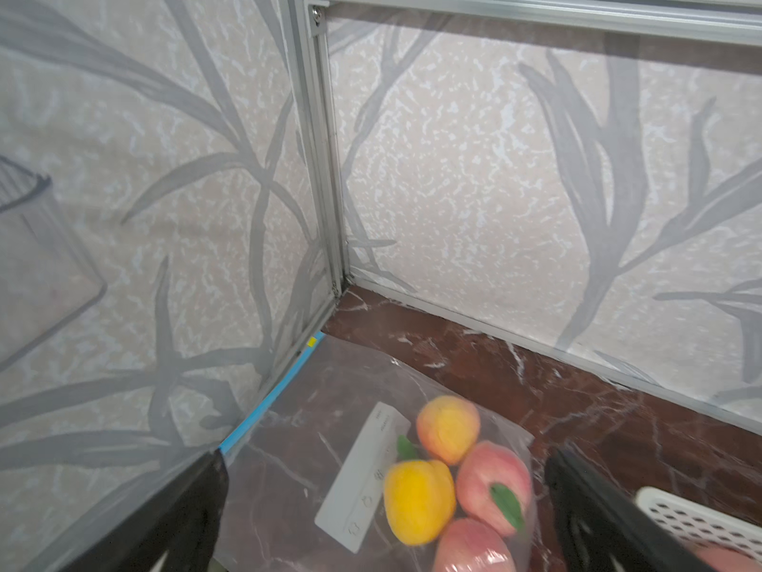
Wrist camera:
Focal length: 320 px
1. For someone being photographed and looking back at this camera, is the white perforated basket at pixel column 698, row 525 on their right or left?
Left
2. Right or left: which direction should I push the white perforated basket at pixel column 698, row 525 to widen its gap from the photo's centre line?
Right
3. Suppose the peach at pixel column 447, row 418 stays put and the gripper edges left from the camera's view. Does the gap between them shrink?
No
